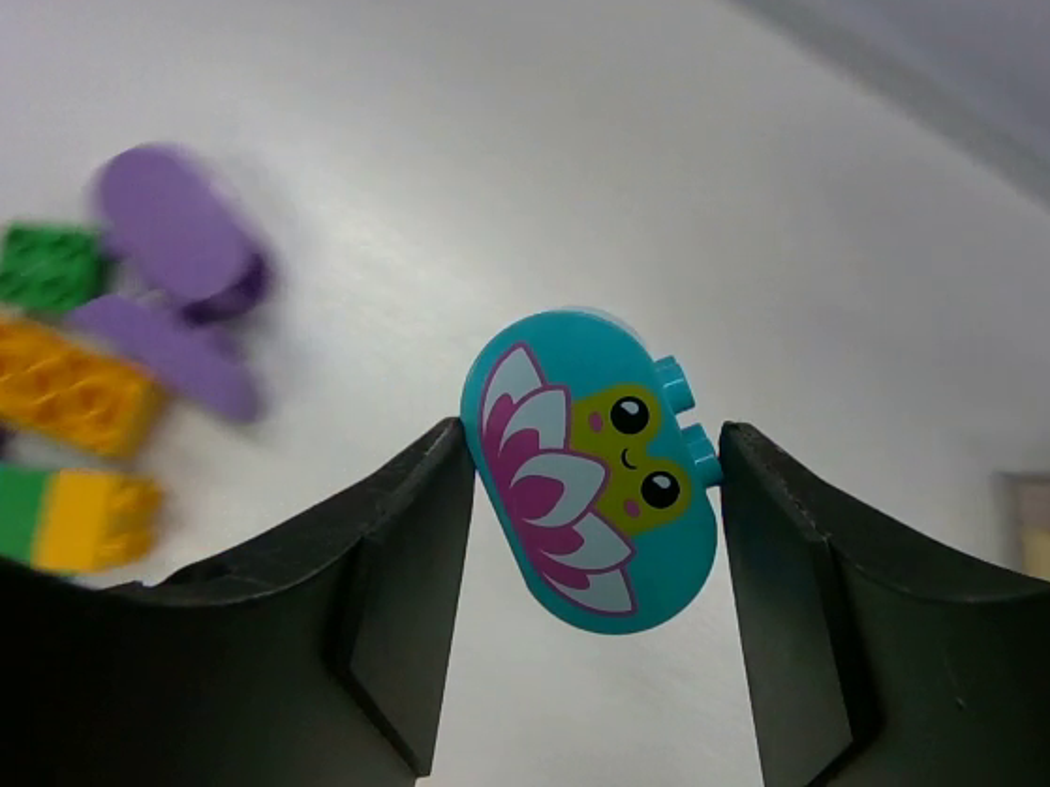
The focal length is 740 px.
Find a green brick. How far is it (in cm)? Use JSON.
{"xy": [51, 265], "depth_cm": 27.6}
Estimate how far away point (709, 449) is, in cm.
13.9
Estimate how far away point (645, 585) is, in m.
0.138
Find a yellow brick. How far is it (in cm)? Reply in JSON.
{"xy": [72, 393], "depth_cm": 26.2}
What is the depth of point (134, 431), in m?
0.273
